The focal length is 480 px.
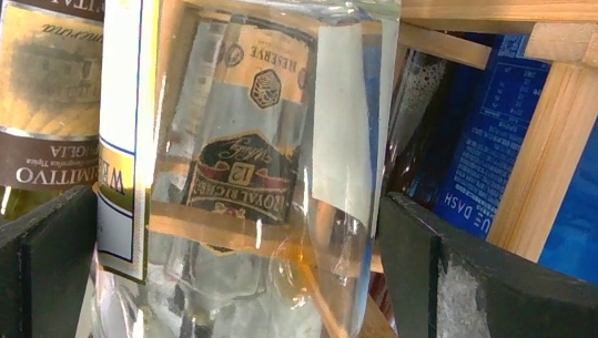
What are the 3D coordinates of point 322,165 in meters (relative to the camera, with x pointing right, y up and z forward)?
(0.006, 0.001, 0.127)

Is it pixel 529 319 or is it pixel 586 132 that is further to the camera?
pixel 586 132

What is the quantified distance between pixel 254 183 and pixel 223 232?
15 mm

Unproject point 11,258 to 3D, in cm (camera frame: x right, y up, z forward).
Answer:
(-5.6, -1.8, 9.0)

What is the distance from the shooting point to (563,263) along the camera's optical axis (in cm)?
17.9

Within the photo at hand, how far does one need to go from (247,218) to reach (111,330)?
4.8 centimetres

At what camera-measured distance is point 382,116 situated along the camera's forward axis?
13.2cm

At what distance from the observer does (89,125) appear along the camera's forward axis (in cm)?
22.8

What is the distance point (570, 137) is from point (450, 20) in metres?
0.059

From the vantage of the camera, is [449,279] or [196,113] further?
[196,113]

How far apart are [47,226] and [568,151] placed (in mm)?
123

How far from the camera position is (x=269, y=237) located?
0.126 meters

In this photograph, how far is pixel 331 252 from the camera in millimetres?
132

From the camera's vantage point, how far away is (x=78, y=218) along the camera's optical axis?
0.122 meters

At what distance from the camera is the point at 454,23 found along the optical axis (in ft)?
0.525

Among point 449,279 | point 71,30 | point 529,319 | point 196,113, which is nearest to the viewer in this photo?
point 529,319

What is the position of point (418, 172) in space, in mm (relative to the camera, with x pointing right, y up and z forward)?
(64, -1, 266)

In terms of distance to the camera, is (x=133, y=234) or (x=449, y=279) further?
(x=133, y=234)

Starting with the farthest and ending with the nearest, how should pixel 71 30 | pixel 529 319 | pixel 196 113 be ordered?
pixel 71 30, pixel 196 113, pixel 529 319

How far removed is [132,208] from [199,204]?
1.7 centimetres

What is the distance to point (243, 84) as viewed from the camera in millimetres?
119

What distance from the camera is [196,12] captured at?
114 mm

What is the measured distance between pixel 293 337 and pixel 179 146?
0.193 ft
